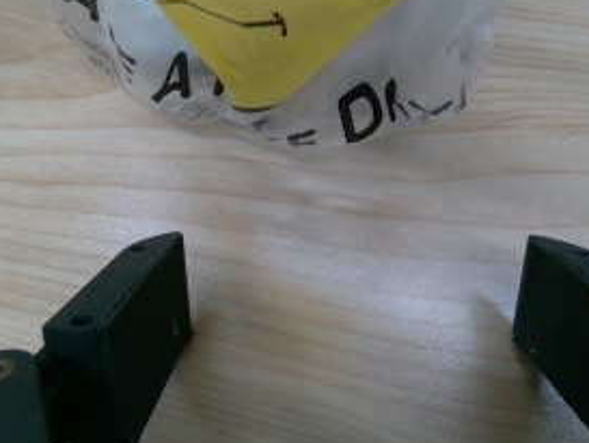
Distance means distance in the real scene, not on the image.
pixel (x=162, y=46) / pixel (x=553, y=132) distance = 0.105 m
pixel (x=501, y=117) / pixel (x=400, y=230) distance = 0.049 m
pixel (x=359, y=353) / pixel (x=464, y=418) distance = 0.025 m
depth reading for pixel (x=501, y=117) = 0.133 m
